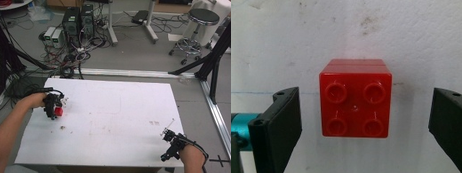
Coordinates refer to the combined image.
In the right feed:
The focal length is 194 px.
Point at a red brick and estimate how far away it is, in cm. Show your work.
Pixel: (355, 98)
Endpoints: (320, 97), (390, 99)
Size in the image = √((390 - 320)² + (99 - 97)²) = 70 px
True size ≈ 3.1 cm
Distance = focal length × true size / size in the image = 194 × 3.1 / 70 = 8.6 cm
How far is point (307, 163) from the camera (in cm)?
14.5
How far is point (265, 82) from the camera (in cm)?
12.7
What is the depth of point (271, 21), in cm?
11.5
